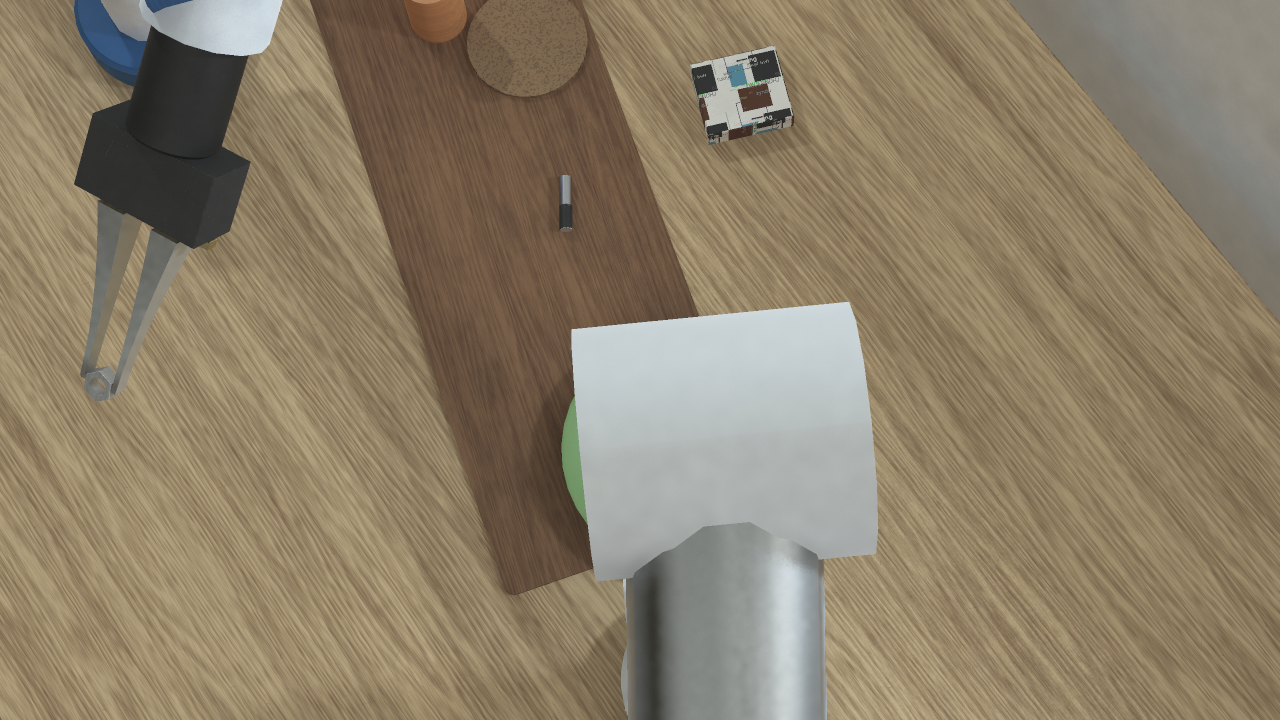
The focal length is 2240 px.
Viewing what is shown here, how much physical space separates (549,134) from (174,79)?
51.2 cm

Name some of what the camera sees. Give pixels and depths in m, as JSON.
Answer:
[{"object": "box", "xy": [742, 95], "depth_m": 1.750}, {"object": "coaster", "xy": [527, 46], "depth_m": 1.784}]

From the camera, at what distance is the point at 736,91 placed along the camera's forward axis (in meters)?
1.751

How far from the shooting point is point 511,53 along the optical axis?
1.782m

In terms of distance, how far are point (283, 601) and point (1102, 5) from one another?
31.35 inches

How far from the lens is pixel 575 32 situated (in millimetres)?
1786

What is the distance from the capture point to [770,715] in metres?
0.898

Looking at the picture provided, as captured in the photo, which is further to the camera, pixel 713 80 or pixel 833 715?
pixel 713 80

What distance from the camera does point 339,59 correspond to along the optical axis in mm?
1790

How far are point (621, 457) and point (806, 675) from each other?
0.119 metres

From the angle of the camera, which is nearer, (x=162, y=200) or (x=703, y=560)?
(x=703, y=560)

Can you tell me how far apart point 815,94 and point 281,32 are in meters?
0.432

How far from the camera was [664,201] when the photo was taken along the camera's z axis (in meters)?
1.748

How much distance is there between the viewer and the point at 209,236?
1.347 m

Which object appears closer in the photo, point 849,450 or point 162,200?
point 849,450

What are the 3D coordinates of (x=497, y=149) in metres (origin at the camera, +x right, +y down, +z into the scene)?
(-0.112, -0.166, 1.763)

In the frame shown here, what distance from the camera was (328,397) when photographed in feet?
5.609

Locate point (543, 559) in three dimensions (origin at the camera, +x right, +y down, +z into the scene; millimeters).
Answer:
(-72, 148, 1664)
